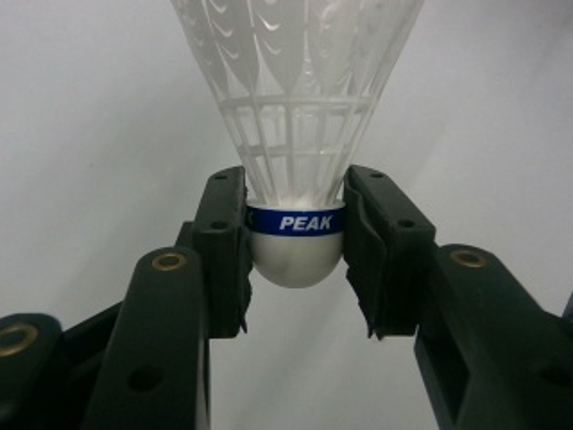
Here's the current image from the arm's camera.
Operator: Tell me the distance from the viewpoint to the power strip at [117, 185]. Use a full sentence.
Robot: I can't find the power strip in this picture.
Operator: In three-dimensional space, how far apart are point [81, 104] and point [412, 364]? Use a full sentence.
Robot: The 3D distance between point [81, 104] and point [412, 364] comes to 196 mm.
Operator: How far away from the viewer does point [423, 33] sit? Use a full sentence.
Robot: Relative to the camera, point [423, 33] sits at a depth of 218 mm.
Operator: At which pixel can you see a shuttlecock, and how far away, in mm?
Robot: [296, 135], 75 mm
